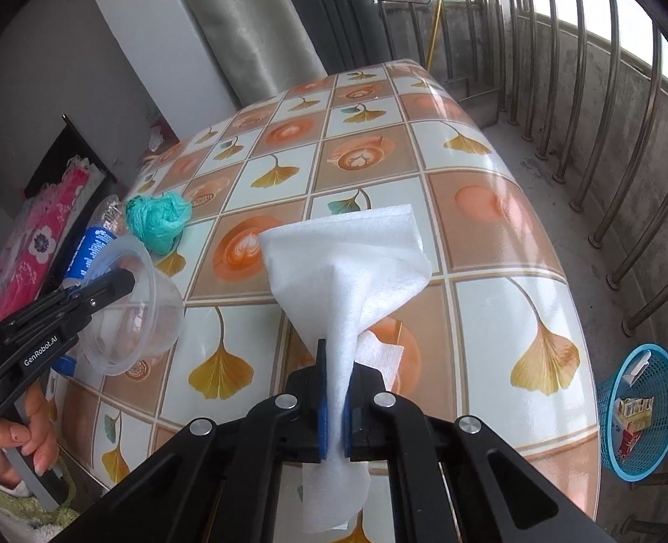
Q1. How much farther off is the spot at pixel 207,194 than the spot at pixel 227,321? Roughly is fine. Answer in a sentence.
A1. The spot at pixel 207,194 is more remote from the camera than the spot at pixel 227,321 by 113 mm.

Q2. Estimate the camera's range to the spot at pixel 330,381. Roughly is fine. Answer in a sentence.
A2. The camera is separated from the spot at pixel 330,381 by 90 mm.

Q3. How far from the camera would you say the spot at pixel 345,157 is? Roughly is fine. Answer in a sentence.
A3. The spot at pixel 345,157 sits 255 mm from the camera.

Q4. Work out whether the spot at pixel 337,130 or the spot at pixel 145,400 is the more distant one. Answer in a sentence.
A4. Out of the spot at pixel 337,130 and the spot at pixel 145,400, the one further from the camera is the spot at pixel 337,130.

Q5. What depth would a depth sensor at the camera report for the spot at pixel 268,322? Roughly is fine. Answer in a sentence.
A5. The spot at pixel 268,322 appears at a camera distance of 174 mm.

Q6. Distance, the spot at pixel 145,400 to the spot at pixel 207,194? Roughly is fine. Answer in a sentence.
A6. Taking depth into account, the spot at pixel 145,400 and the spot at pixel 207,194 are 234 mm apart.

